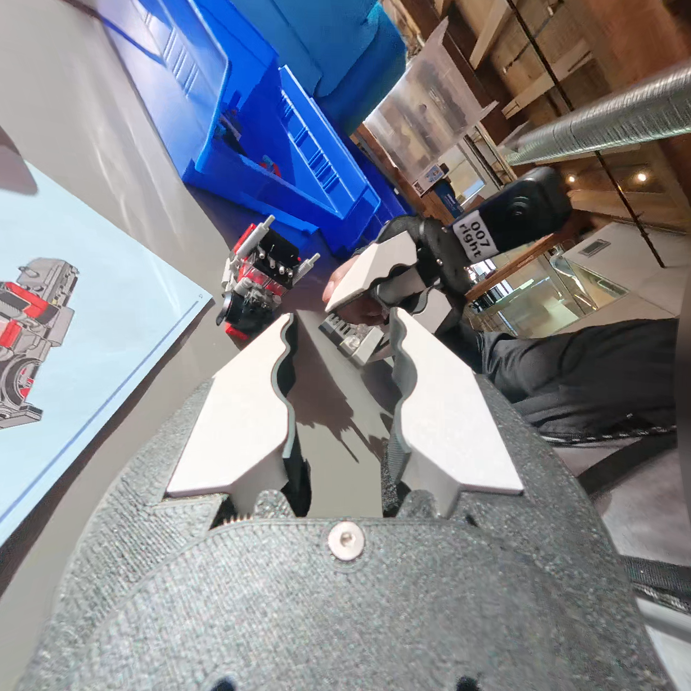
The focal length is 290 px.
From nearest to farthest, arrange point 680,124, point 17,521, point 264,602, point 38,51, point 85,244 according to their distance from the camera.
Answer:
point 264,602 < point 17,521 < point 85,244 < point 38,51 < point 680,124

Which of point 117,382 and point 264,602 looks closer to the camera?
point 264,602

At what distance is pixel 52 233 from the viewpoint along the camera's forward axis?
0.150 m

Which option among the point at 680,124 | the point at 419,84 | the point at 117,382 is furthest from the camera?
the point at 680,124

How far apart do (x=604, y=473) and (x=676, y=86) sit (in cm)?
312.3

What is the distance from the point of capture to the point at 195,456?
2.71 inches

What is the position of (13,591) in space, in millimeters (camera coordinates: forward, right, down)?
(85, -97, 72)

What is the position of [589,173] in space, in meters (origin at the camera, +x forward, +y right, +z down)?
(4.856, 4.084, -2.879)

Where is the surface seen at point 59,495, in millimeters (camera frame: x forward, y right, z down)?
(102, -101, 53)

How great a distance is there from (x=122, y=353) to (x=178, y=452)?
103mm

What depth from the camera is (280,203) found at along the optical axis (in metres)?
0.313

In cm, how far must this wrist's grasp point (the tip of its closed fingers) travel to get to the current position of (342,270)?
8.7

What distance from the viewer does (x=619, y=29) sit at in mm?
2431

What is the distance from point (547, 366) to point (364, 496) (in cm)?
30.4

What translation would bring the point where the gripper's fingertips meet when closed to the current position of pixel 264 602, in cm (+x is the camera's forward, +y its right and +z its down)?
(-10.9, -1.2, 5.5)

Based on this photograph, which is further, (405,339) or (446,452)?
(405,339)

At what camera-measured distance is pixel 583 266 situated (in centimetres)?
498.0

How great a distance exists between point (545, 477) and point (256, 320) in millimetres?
174

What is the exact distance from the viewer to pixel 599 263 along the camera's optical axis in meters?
4.799

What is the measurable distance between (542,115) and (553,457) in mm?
6980

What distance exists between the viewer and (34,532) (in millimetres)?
94

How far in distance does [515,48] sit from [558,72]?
133.7 centimetres

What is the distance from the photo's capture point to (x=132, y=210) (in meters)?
0.199

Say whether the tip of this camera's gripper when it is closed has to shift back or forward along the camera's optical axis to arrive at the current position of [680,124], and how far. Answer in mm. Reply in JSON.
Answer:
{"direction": "forward", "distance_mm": 1888}

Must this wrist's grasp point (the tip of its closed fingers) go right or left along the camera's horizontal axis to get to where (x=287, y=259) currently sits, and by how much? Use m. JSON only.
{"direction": "left", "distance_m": 0.043}

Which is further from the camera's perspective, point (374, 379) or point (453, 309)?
point (374, 379)

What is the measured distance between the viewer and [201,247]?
0.758 ft
